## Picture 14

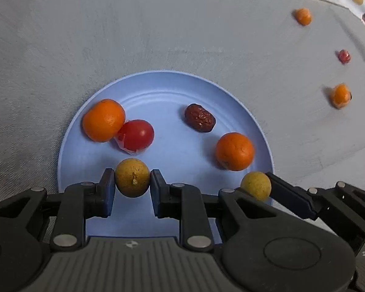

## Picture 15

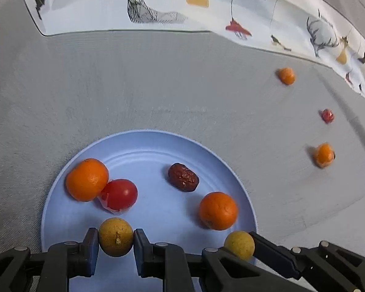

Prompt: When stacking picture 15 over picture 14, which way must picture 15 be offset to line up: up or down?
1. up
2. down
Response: 1

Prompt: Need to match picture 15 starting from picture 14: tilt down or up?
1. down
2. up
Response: 2

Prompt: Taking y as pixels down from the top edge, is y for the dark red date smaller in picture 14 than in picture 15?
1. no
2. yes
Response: 2

